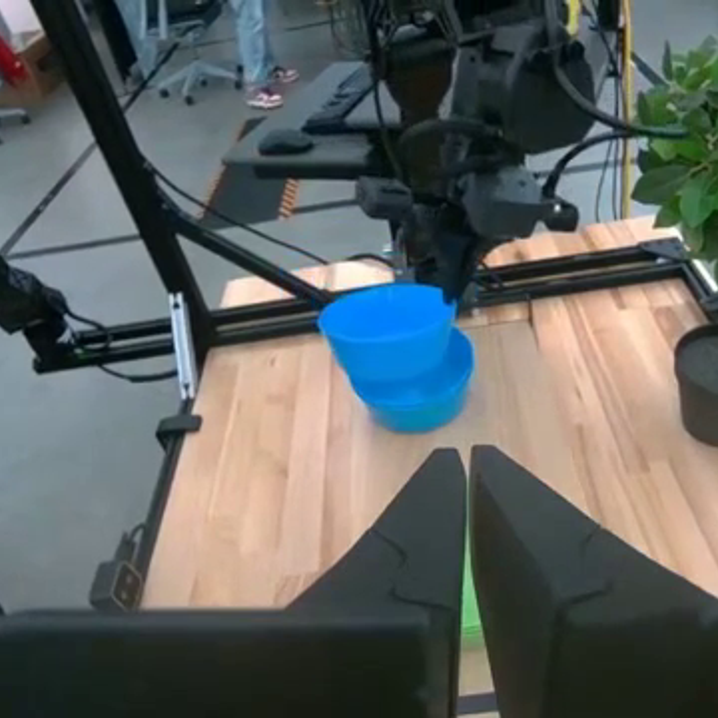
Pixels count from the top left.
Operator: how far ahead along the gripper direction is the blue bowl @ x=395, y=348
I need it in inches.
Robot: 15.9 in
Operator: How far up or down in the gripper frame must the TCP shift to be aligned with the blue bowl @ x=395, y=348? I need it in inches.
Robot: down 4.6 in
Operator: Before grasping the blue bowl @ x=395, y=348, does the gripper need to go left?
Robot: yes
